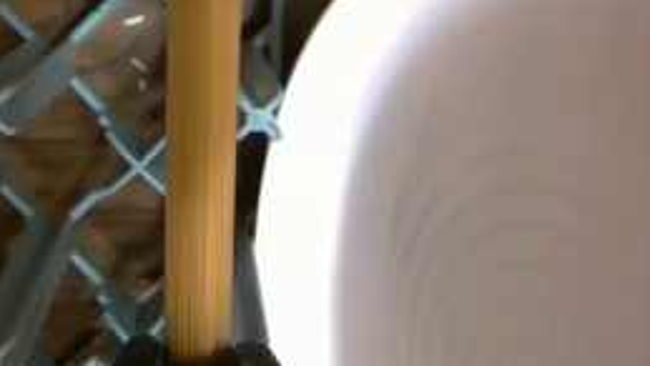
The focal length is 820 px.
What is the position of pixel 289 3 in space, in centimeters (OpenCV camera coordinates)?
(-1.1, -5.2, 23.4)

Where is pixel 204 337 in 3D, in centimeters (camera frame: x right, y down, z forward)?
(-1.3, 1.6, 8.7)

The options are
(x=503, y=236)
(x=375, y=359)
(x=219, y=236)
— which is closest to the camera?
(x=219, y=236)

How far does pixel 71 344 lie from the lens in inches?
9.98

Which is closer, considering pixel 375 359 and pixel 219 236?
pixel 219 236

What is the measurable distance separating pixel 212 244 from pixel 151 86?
0.157 m

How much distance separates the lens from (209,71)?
8.1 cm

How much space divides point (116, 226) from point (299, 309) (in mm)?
71

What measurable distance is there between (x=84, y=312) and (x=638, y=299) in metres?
0.168

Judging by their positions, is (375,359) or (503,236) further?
(375,359)

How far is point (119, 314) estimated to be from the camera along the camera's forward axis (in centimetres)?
24.3

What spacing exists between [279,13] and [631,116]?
123mm

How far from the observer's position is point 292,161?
7.88 inches

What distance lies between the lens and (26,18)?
0.740ft

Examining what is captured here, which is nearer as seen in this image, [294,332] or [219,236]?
[219,236]

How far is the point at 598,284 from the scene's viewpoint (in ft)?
0.477

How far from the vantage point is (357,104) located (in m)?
0.185

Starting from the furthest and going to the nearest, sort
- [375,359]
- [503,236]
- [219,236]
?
1. [375,359]
2. [503,236]
3. [219,236]

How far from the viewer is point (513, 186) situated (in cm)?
15.8

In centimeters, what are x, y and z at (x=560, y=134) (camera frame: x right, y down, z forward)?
(3.9, -0.9, 14.5)

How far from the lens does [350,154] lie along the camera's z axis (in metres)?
0.193

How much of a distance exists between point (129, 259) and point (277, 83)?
0.245 feet
